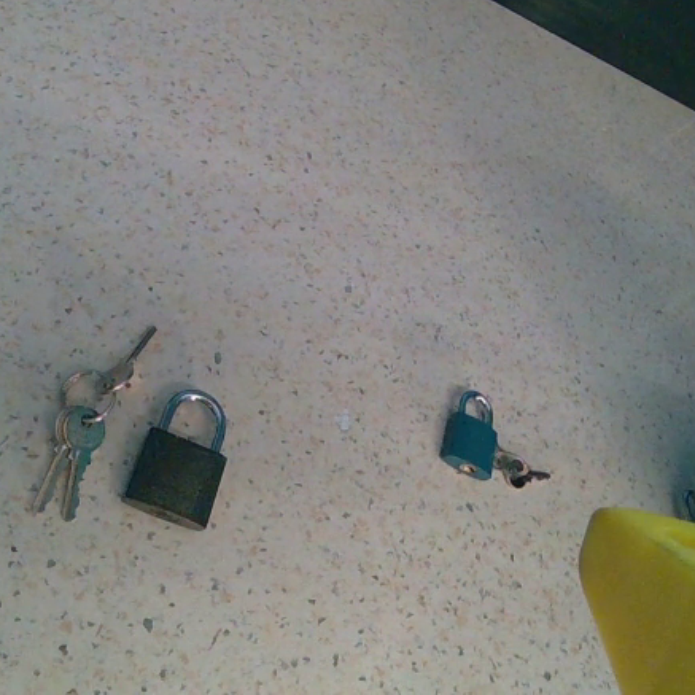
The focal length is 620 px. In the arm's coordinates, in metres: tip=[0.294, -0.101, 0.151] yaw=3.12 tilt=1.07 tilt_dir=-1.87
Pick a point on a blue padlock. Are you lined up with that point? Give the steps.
Blue padlock: at (469, 449)
Spot straight below the gripper: (84, 609)
Error right in the picture ~ 0.163 m
Error up in the picture ~ 0.074 m
Picture right, in the arm's axes = (cos(yaw), sin(yaw)) = (cos(3.12), sin(3.12)) = (-1.000, 0.022)
Picture up, in the arm's axes = (-sin(yaw), cos(yaw)) = (-0.022, -1.000)
Move = error right * picture right + error up * picture up = 0.163 * (-1.000, 0.022) + 0.074 * (-0.022, -1.000) = (-0.165, -0.070) m
Goal = tip + move = (0.294, -0.101) + (-0.165, -0.070) = (0.129, -0.171) m
Distance to move = sqrt((-0.165)**2 + (-0.070)**2) = 0.179 m
Lined up (within 0.02 m)? 0.179 >= 0.02, so no
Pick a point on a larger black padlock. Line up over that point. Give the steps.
Larger black padlock: at (175, 479)
Spot straight below the gripper: (84, 609)
Error right in the picture ~ 0.023 m
Error up in the picture ~ 0.044 m
Picture right, in the arm's axes = (cos(yaw), sin(yaw)) = (cos(3.12), sin(3.12)) = (-1.000, 0.022)
Picture up, in the arm's axes = (-sin(yaw), cos(yaw)) = (-0.022, -1.000)
Move = error right * picture right + error up * picture up = 0.023 * (-1.000, 0.022) + 0.044 * (-0.022, -1.000) = (-0.024, -0.043) m
Goal = tip + move = (0.294, -0.101) + (-0.024, -0.043) = (0.270, -0.144) m
Distance to move = sqrt((-0.024)**2 + (-0.043)**2) = 0.049 m
Lined up before moving (within 0.02 m)? 0.049 >= 0.02, so no
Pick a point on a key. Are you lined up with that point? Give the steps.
Key: at (83, 428)
Spot straight below the gripper: (84, 609)
Error right in the picture ~ -0.010 m
Error up in the picture ~ 0.059 m
Picture right, in the arm's axes = (cos(yaw), sin(yaw)) = (cos(3.12), sin(3.12)) = (-1.000, 0.022)
Picture up, in the arm's axes = (-sin(yaw), cos(yaw)) = (-0.022, -1.000)
Move = error right * picture right + error up * picture up = -0.010 * (-1.000, 0.022) + 0.059 * (-0.022, -1.000) = (0.009, -0.059) m
Goal = tip + move = (0.294, -0.101) + (0.009, -0.059) = (0.303, -0.160) m
Distance to move = sqrt(0.009**2 + (-0.059)**2) = 0.060 m
Lined up (within 0.02 m)? 0.060 >= 0.02, so no
